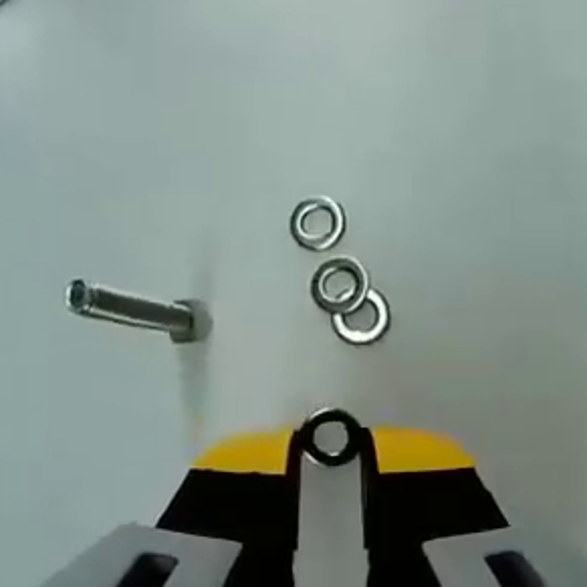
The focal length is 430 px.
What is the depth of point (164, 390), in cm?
14.8
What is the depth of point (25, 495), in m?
0.146
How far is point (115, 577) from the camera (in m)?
0.044
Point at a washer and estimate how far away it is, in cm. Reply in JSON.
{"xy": [319, 204], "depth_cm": 15.4}
